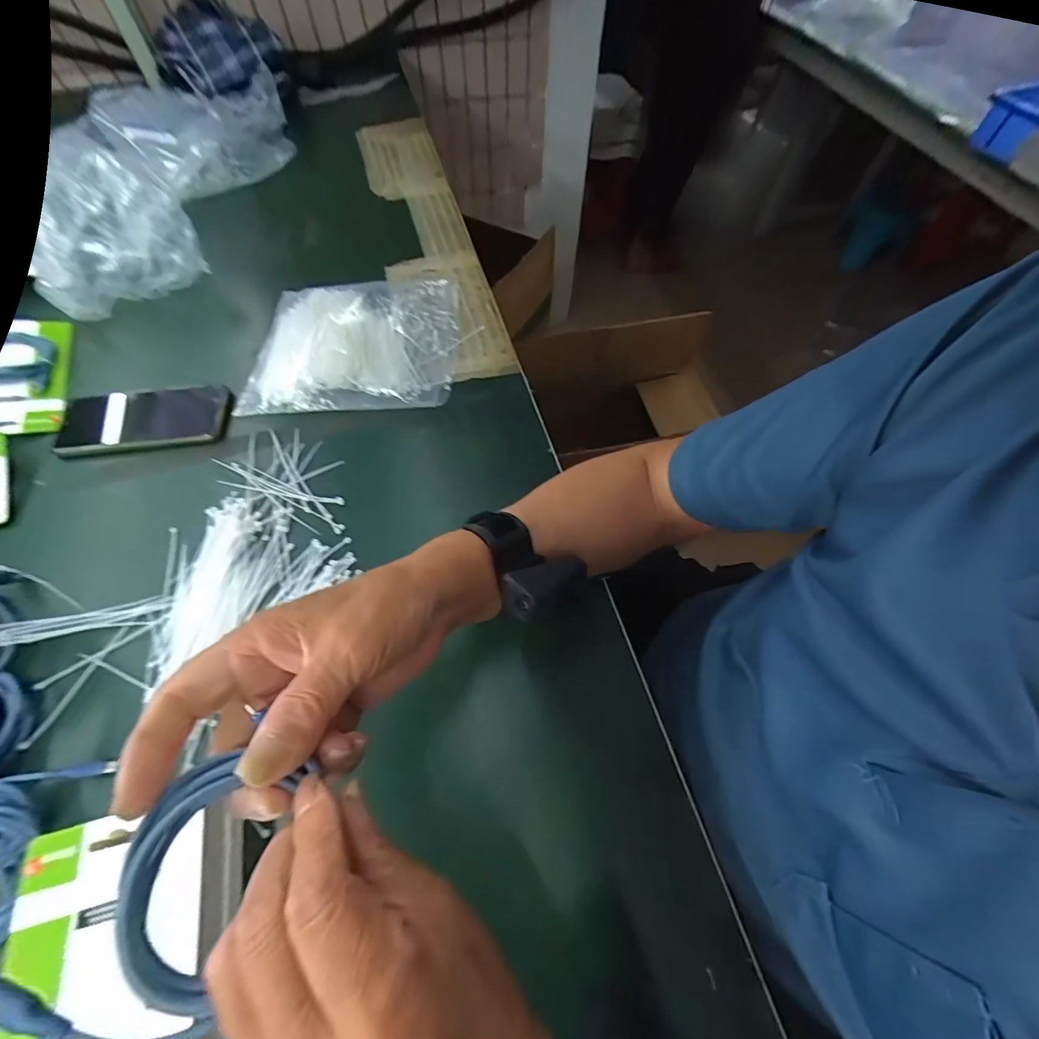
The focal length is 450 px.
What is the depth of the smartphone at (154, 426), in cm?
47.4
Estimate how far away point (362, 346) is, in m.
0.49
